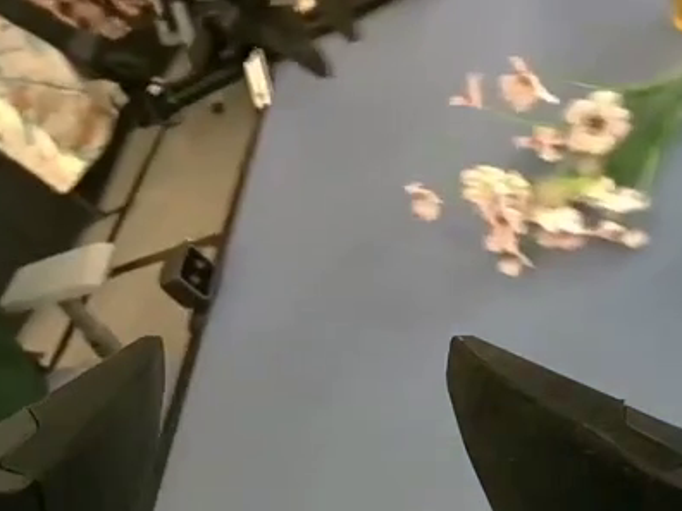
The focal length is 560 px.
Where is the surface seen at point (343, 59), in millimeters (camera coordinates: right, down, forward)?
(1, -222, 649)

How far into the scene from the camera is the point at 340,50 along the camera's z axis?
66.2 cm

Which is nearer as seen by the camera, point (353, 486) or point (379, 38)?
point (353, 486)

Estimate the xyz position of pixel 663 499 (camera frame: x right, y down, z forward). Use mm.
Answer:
(33, 25, 61)

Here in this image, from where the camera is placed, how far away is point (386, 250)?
1.444ft

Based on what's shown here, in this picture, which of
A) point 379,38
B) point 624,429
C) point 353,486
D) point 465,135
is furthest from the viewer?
point 379,38

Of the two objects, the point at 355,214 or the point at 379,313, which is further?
the point at 355,214

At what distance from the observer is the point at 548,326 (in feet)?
1.125

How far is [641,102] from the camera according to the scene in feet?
1.330

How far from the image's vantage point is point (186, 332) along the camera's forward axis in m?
0.501

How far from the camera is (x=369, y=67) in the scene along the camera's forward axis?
0.610 metres

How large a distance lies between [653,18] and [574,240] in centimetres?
20.3

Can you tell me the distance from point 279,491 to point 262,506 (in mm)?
16

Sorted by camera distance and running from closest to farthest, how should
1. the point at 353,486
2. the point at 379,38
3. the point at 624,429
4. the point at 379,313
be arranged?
the point at 624,429, the point at 353,486, the point at 379,313, the point at 379,38

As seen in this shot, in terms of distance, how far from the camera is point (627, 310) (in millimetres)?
327

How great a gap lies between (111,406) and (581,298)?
318 millimetres

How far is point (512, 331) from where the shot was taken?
352 millimetres

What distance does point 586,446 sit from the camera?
0.234 feet

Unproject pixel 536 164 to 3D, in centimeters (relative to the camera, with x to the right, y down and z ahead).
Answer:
(13.6, -6.4, 41.9)

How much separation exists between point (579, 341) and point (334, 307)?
6.76 inches

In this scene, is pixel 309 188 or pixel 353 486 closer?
pixel 353 486

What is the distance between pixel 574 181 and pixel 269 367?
24.5 centimetres

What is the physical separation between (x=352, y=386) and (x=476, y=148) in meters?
0.211
